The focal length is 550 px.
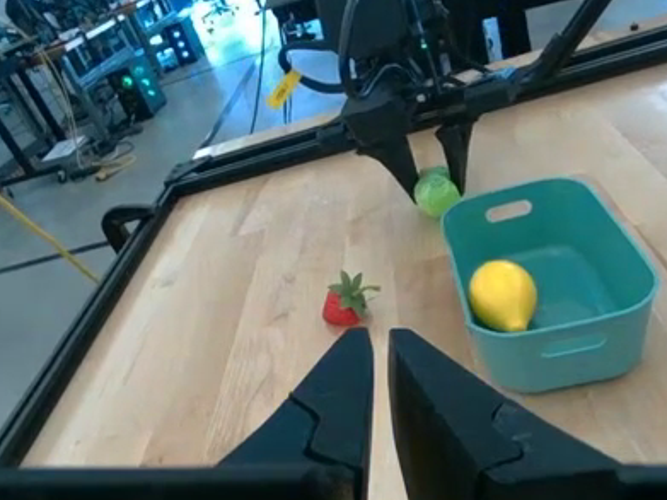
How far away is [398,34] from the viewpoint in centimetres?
40.9

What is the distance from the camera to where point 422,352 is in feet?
0.304

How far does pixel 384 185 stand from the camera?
1.984 feet

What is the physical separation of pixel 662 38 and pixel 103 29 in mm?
4657

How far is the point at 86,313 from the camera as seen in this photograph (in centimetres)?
55.8

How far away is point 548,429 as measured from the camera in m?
0.066

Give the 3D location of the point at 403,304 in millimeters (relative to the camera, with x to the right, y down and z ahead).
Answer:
(54, 43, 429)

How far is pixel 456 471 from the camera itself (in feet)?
0.219

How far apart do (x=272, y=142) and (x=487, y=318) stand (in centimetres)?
51.4

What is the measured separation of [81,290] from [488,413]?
265.9 cm

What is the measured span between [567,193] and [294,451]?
0.376m

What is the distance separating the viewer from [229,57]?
210.11 inches

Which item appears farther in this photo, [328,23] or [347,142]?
[347,142]

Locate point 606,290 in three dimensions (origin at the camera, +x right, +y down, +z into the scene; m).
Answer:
(0.178, 0.027, 0.359)

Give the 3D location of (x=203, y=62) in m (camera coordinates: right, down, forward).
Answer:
(-1.271, -1.839, 5.451)

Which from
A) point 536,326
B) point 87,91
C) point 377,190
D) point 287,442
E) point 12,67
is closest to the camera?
point 287,442

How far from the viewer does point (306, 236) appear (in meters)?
0.566

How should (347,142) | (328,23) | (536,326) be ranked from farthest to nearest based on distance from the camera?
(347,142) > (328,23) > (536,326)

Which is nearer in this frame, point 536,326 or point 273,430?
point 273,430

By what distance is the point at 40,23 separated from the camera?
3.699m

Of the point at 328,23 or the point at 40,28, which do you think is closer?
the point at 328,23

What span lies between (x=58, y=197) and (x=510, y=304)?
3886 mm

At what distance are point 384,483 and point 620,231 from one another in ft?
0.662
